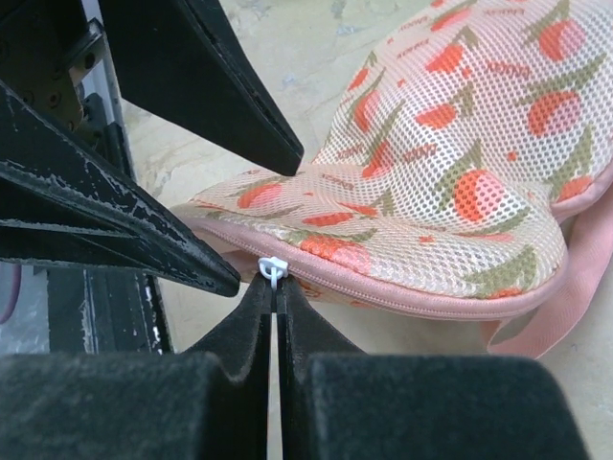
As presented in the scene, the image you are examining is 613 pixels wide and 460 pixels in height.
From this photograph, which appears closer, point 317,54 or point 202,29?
point 202,29

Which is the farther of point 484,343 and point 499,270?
point 484,343

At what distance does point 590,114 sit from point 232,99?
0.19 metres

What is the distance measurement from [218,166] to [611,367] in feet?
1.00

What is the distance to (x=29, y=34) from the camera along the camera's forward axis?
10.9cm

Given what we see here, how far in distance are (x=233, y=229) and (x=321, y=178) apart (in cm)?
10.2

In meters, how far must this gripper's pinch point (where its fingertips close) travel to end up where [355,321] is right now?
0.12

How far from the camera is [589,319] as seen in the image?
0.21m

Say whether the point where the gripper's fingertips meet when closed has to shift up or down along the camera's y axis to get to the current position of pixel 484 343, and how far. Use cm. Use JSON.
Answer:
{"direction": "down", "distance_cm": 4.2}

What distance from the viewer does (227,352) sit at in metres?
0.08

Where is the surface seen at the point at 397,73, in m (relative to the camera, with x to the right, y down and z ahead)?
(0.055, -0.095, 0.257)

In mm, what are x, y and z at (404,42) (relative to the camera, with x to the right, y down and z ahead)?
(64, -122, 275)

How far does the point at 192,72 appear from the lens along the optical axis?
129 millimetres

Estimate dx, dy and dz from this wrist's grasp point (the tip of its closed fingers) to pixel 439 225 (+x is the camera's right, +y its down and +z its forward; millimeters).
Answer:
(73, -20, 48)

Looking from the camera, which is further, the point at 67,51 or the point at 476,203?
the point at 476,203

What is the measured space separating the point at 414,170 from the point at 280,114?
0.341ft

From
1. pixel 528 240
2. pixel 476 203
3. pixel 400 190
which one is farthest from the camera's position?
pixel 400 190

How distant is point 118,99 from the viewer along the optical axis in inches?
19.56

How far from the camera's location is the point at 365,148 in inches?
10.19

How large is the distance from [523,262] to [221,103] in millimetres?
115

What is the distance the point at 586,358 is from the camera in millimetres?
207

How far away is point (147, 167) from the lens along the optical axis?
410mm

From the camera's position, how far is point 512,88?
0.748 ft

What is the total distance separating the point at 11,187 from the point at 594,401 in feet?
0.82

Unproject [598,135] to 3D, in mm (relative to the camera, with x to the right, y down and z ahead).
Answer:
(143, -46, 211)

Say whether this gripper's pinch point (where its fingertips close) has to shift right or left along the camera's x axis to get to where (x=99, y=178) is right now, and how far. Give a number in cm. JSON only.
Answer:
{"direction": "left", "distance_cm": 3.6}

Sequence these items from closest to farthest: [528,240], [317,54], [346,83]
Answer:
[528,240] → [346,83] → [317,54]
